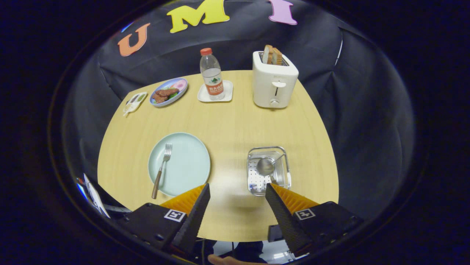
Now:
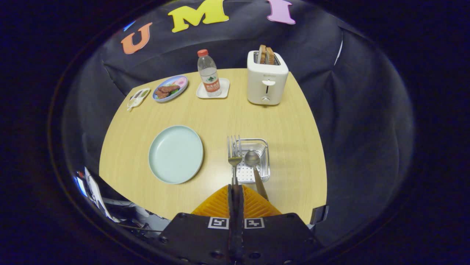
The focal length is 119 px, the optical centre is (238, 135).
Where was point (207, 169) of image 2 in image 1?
[215, 179]
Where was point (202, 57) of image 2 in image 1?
[206, 57]
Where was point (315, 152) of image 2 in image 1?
[326, 155]
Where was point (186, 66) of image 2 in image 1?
[184, 68]
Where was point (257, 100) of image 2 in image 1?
[266, 103]
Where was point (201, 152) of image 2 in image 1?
[207, 161]
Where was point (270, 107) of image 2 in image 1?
[278, 110]
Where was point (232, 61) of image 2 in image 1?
[233, 62]
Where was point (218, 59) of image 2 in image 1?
[220, 60]
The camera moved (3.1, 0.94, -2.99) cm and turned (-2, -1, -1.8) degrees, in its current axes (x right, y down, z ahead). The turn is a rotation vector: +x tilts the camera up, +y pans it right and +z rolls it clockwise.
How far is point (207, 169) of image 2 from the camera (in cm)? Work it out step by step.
In image 1: (215, 179)
Lens distortion: too large to triangulate
Depth ≈ 31.8 cm
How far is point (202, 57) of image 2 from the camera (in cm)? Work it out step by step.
In image 1: (206, 57)
Lens distortion: too large to triangulate
Depth ≈ 27.2 cm
